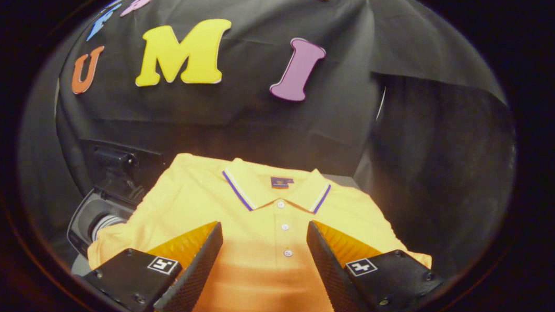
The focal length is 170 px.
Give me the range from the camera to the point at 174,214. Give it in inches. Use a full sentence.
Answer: In camera coordinates, the point at 174,214 has a depth of 6 in.
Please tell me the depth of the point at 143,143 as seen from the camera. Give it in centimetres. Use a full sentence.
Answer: The distance from the camera to the point at 143,143 is 56 cm.
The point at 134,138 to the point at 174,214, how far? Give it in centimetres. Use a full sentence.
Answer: The point at 134,138 and the point at 174,214 are 66 cm apart.
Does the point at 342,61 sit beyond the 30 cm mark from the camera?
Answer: Yes.
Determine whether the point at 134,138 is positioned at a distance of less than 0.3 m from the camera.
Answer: No.
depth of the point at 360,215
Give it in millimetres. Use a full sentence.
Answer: Relative to the camera, the point at 360,215 sits at a depth of 224 mm.
